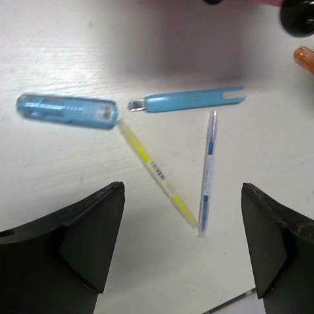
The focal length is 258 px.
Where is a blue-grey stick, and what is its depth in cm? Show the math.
Location: (208, 171)
Edges: (201, 237), (214, 111)
Apparent size = √((214 - 201)² + (237 - 111)²) = 127 px
Real size ≈ 15.4 cm
Depth = focal length × real size / apparent size = 258 × 15.4 / 127 = 31.3 cm
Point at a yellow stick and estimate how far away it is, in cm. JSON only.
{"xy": [158, 173], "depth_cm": 28.4}
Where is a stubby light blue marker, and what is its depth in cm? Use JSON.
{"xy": [66, 109], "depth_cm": 23.2}
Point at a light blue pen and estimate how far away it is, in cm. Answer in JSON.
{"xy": [192, 99], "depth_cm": 28.8}
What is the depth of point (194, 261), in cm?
31.5
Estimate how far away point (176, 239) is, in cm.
30.2
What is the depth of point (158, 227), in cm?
29.2
